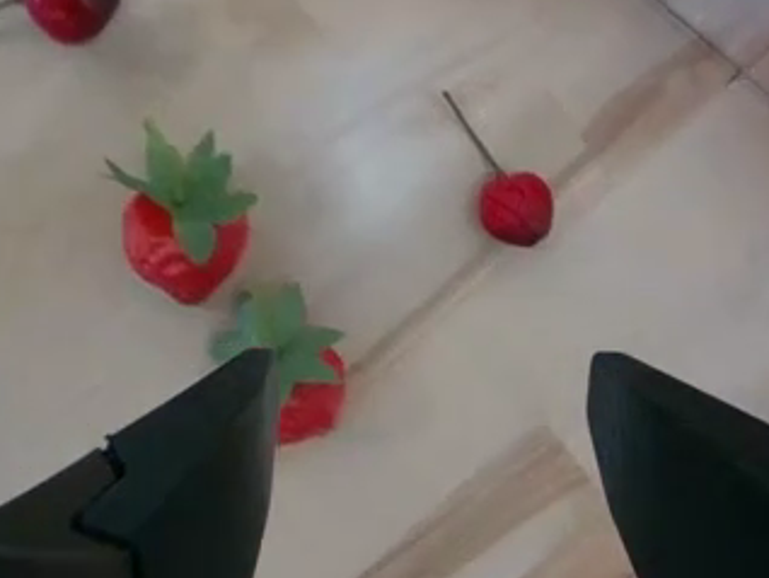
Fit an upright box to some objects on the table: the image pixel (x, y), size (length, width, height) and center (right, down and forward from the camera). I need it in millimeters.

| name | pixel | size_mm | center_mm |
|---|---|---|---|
| red strawberry | [184, 228] | [43, 32, 33] | [-51, -19, 200] |
| red strawberry | [513, 209] | [46, 20, 17] | [35, -36, 231] |

